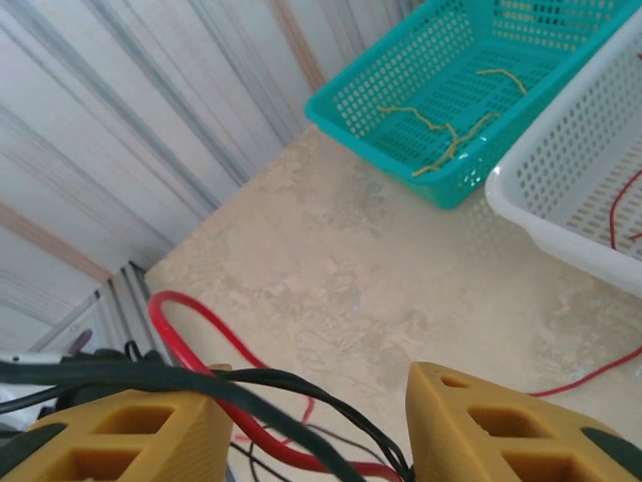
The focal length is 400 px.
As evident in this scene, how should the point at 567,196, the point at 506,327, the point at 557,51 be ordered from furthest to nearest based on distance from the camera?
the point at 557,51, the point at 567,196, the point at 506,327

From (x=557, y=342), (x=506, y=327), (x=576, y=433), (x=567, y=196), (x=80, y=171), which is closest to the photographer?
(x=576, y=433)

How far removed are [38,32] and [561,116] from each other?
606 mm

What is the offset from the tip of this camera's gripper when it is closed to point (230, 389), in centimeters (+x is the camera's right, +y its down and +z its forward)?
(-1.7, -0.6, -1.9)

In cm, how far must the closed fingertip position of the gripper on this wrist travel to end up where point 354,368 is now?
34.4

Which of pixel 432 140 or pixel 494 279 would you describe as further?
pixel 432 140

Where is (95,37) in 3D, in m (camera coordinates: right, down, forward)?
(-0.297, -0.268, 0.522)

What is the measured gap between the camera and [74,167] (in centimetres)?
58.4

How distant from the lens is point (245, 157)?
734 millimetres

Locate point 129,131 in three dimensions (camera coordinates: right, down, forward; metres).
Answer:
(-0.289, -0.165, 0.602)

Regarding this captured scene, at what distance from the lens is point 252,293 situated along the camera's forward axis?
1.769ft

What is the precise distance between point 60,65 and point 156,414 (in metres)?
0.602

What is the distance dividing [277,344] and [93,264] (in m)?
0.397

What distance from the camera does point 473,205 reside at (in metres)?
0.469

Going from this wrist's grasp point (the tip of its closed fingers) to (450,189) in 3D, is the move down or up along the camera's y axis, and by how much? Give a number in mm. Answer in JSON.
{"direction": "up", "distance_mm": 88}

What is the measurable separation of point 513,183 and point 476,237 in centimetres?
9.9

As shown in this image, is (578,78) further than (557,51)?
No

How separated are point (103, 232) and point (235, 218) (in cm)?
22.3

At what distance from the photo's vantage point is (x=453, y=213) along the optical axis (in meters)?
0.474

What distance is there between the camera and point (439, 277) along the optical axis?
436 mm

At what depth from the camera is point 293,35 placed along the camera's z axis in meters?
0.672

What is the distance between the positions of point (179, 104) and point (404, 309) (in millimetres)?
469

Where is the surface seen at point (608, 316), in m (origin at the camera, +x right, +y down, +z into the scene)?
(0.257, 0.069, 0.347)

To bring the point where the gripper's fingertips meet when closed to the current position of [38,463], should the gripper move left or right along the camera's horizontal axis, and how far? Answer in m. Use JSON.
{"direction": "left", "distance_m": 0.040}

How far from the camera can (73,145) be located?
22.42 inches

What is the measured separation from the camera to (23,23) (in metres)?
0.478

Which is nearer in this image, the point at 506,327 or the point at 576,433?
the point at 576,433
